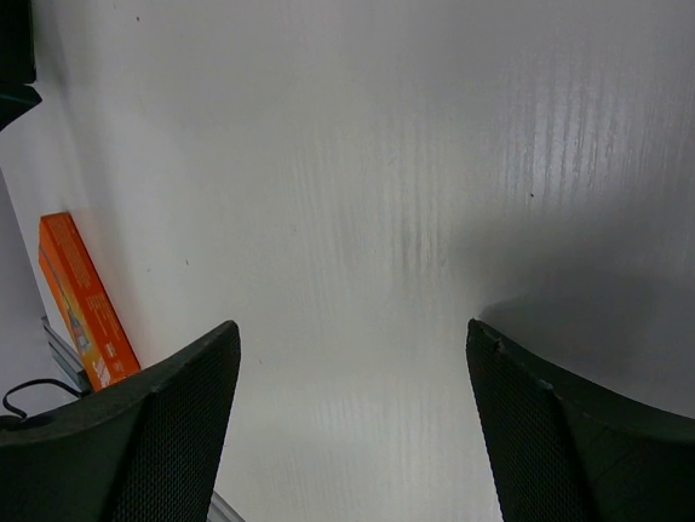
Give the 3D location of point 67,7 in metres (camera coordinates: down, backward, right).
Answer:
(-0.171, -0.323, -0.189)

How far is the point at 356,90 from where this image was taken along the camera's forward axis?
15.9 centimetres

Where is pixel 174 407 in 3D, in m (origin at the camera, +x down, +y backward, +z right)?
(0.030, -0.097, -0.035)

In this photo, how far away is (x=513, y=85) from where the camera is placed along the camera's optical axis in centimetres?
12.1

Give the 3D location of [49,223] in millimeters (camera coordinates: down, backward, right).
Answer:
(-36, -456, -286)

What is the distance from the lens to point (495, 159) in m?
0.13

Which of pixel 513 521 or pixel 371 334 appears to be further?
pixel 371 334

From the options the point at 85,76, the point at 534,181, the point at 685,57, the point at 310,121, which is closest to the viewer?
the point at 685,57

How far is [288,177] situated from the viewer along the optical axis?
0.651 ft

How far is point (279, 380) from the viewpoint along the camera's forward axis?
25.4 centimetres

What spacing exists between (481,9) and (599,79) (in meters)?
0.04

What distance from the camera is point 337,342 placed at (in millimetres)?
206

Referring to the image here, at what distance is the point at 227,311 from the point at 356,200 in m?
0.14

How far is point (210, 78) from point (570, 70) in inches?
6.53

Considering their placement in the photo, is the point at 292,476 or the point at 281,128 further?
the point at 292,476

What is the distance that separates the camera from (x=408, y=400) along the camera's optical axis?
0.18 meters

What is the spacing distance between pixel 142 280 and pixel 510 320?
0.31 m

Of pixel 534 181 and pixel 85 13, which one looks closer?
pixel 534 181

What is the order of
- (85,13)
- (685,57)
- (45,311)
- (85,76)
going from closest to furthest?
(685,57), (85,13), (85,76), (45,311)

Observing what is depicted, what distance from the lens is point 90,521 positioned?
6.7 cm

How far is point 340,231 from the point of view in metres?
0.18

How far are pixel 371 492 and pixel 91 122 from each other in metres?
0.32
